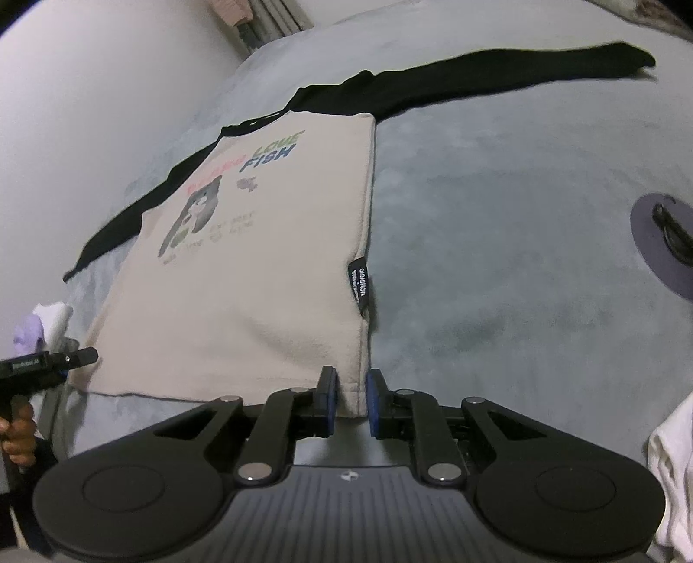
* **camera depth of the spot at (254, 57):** 111.5 cm
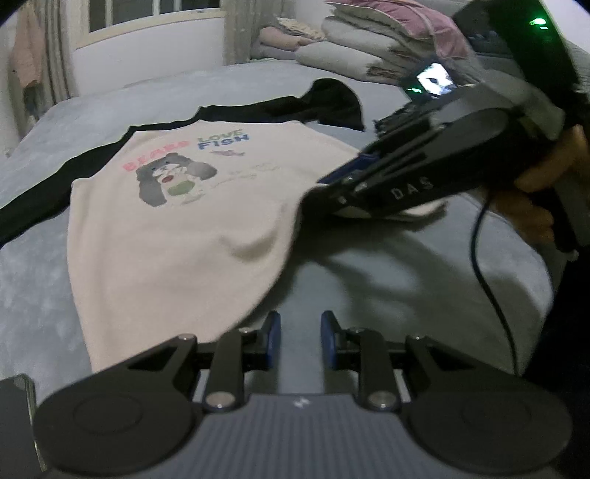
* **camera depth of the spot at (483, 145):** 8.2 cm
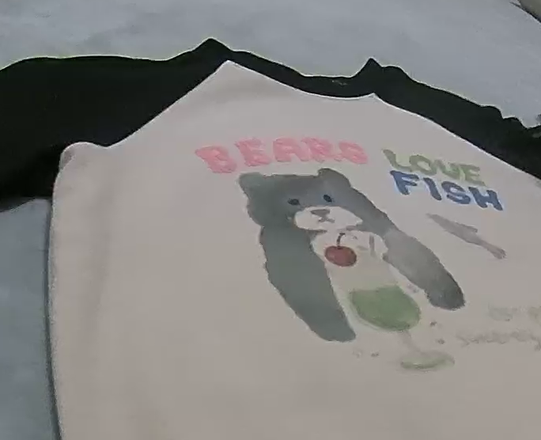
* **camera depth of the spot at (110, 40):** 46.1 cm
